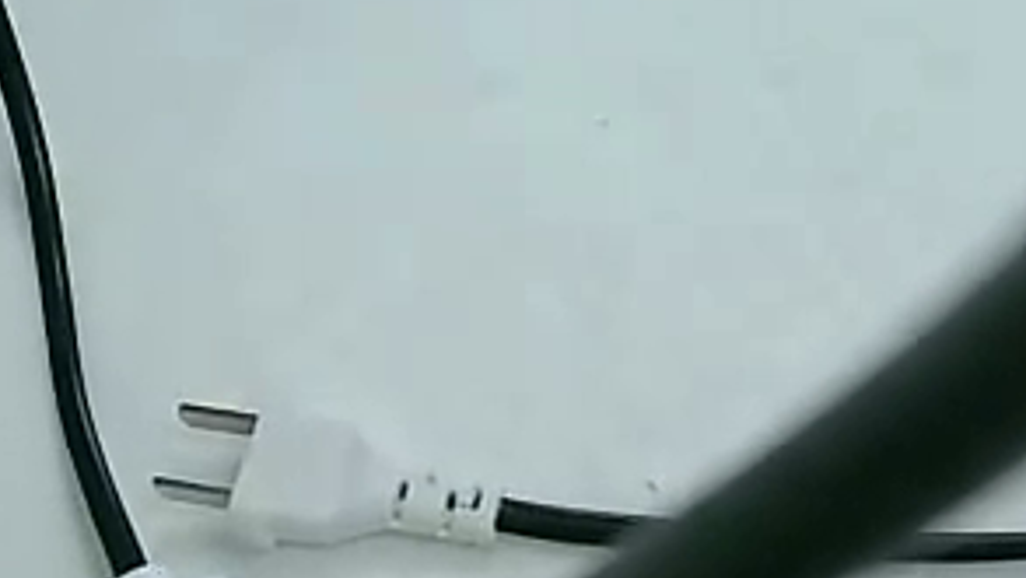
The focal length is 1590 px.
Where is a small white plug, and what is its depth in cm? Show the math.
Location: (313, 485)
Opposite edges: (321, 543), (334, 421)
Size in the image = √((334 - 321)² + (543 - 421)²) = 123 px
Physical size ≈ 1.7 cm
Distance from the camera = focal length · physical size / size in the image = 1590 · 1.7 / 123 = 22.0 cm
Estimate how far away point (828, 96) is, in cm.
23.5
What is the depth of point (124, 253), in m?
0.264
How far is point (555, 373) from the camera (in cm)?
23.1
